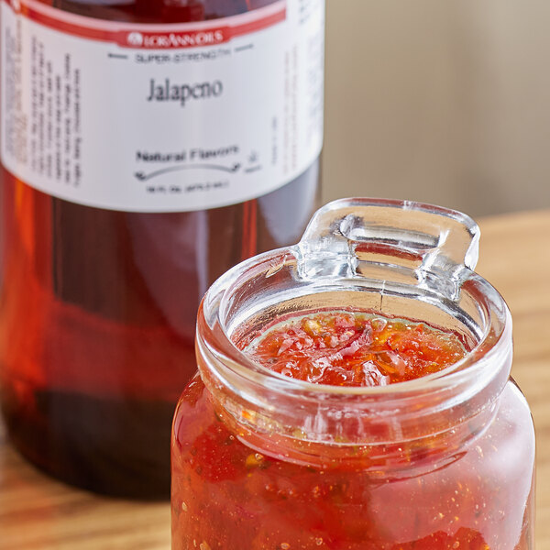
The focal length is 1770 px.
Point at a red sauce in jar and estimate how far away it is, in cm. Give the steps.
Pixel: (340, 493)
Opposite edges: (172, 455), (530, 466)
Apparent span = √((530 − 172)² + (466 − 455)²) = 358 px
Physical span ≈ 6.3 cm
Depth = focal length × physical span / apparent span = 1770 × 6.3 / 358 = 31.1 cm
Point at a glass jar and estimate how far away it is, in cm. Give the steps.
Pixel: (356, 433)
Opposite edges: (174, 548), (488, 284)
Apparent span = √((488 − 174)² + (548 − 284)²) = 410 px
Physical span ≈ 7.2 cm
Depth = focal length × physical span / apparent span = 1770 × 7.2 / 410 = 31.1 cm
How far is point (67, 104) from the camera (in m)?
0.41
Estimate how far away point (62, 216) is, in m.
0.43
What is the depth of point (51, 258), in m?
0.44
